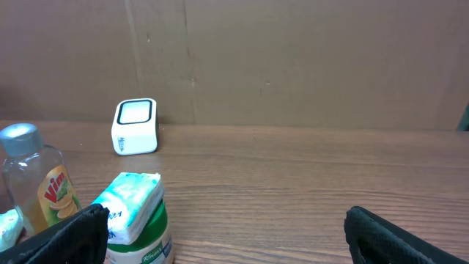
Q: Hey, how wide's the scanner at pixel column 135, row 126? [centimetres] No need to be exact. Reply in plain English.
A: To grasp the scanner at pixel column 135, row 126, the gripper must open about 9 cm.
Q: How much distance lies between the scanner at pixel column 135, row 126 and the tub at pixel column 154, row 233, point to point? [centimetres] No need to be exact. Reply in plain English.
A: Between the scanner at pixel column 135, row 126 and the tub at pixel column 154, row 233, the distance is 31 cm.
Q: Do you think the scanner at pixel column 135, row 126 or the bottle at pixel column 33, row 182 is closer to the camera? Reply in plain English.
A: Of the scanner at pixel column 135, row 126 and the bottle at pixel column 33, row 182, the camera is closer to the bottle.
